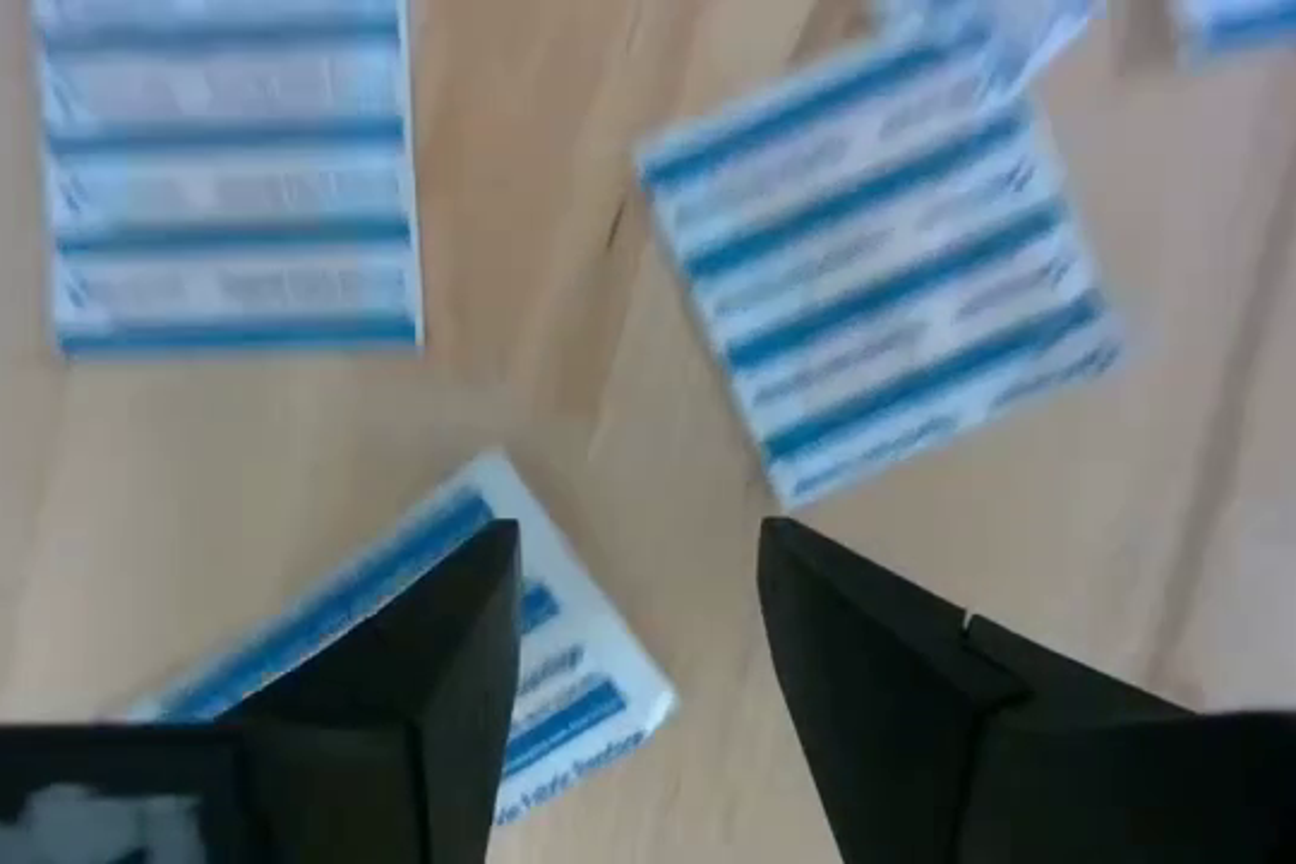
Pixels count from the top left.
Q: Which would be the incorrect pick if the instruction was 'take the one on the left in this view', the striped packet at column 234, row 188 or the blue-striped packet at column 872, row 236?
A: the blue-striped packet
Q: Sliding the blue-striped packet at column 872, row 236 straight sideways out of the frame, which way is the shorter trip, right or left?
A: right
